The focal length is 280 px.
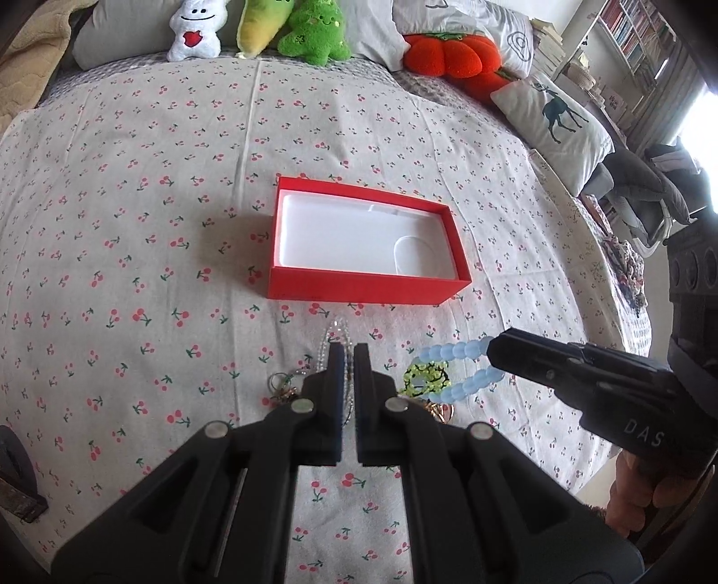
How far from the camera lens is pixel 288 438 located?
65 mm

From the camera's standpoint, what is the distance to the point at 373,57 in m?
0.573

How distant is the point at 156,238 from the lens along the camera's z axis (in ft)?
0.696

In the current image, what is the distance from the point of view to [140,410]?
0.149m

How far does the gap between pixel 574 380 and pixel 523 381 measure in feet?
0.770

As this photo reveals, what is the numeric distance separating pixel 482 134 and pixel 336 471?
1.995ft

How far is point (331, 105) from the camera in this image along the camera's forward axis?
348mm

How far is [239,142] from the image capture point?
0.973ft

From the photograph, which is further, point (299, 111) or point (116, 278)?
point (299, 111)

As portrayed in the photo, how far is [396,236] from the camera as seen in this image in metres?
0.262

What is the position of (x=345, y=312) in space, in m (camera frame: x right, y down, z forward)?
(-0.002, 0.027, 0.249)

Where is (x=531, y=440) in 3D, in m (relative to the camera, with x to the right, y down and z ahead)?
(0.215, 0.183, 0.230)

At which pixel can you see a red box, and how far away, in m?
(364, 287), 0.225 m

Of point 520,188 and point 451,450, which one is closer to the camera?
point 451,450

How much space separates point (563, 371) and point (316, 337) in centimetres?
18.6

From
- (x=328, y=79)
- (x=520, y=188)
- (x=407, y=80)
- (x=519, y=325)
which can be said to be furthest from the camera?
(x=407, y=80)

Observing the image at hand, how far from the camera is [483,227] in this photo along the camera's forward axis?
0.369 meters

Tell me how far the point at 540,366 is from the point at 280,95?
0.427 meters

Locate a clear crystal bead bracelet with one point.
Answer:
(335, 330)
